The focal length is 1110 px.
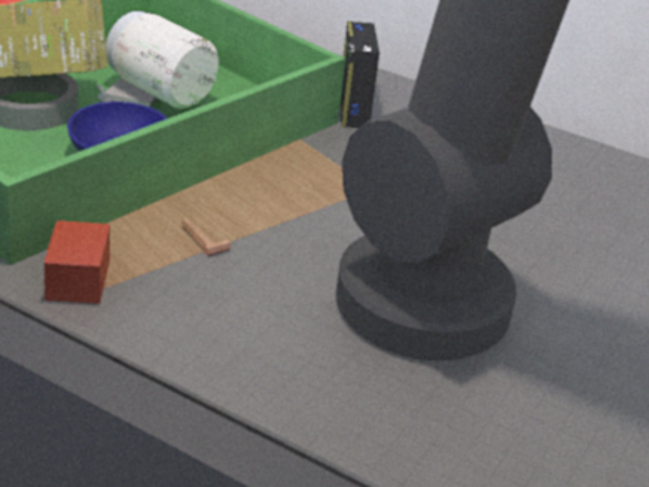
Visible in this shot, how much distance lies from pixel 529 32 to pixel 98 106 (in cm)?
49.3

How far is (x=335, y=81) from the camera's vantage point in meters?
1.12

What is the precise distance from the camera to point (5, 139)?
3.471 feet

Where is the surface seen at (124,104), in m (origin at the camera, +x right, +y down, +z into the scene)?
(-0.194, -0.134, 1.073)

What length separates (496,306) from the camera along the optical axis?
86.1 centimetres

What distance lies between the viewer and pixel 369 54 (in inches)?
43.65

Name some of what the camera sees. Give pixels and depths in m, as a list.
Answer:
- hex key (204, 240): 0.941 m
- jar (162, 58): 1.083 m
- box (29, 39): 1.039 m

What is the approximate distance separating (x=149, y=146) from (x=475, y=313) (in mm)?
318

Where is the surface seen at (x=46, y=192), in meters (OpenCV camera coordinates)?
(-0.223, -0.041, 0.892)

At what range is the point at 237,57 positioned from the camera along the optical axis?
1216 millimetres

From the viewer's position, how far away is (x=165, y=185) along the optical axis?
998 millimetres

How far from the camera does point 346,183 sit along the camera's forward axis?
0.84m

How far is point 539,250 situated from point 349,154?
255mm

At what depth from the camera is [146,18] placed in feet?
3.68

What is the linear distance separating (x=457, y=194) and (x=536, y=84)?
0.309ft
